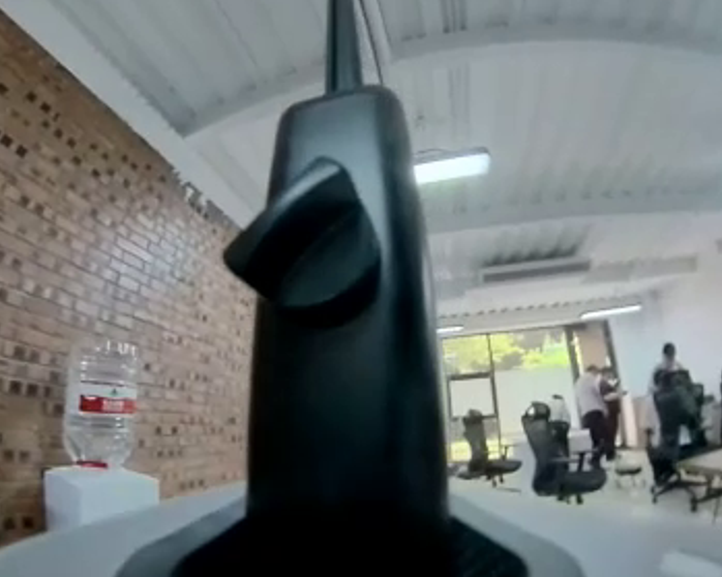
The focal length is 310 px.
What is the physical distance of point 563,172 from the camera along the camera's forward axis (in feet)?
7.04

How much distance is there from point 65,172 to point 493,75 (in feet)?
6.76

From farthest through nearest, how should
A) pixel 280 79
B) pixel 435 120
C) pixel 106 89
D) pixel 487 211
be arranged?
1. pixel 487 211
2. pixel 435 120
3. pixel 280 79
4. pixel 106 89

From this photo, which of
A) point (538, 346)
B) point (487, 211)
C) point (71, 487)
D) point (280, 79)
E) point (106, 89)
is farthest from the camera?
point (538, 346)

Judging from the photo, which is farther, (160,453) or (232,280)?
(232,280)

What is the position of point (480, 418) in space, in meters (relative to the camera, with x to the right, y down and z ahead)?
(1.260, 1.316, 2.956)

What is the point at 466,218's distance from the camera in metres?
2.60

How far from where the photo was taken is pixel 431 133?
74.63 inches

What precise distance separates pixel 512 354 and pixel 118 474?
4.10 metres

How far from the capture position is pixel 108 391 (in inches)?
27.80

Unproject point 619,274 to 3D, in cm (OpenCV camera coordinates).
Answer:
(314.5, -24.9, 327.3)

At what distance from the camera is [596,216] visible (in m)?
2.29

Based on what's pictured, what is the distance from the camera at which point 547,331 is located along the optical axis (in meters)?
3.75

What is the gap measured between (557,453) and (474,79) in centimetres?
249.5

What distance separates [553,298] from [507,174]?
7.230 feet

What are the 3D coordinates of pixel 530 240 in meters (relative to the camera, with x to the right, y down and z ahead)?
(1.715, -0.505, 3.005)

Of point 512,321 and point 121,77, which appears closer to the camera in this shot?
point 121,77

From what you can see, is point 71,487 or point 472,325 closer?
point 71,487

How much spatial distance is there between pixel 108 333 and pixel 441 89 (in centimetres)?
203.1

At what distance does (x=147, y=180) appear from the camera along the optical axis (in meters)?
1.29

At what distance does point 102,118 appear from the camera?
1034mm

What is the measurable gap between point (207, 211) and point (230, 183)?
470mm

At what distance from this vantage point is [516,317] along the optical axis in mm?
3807
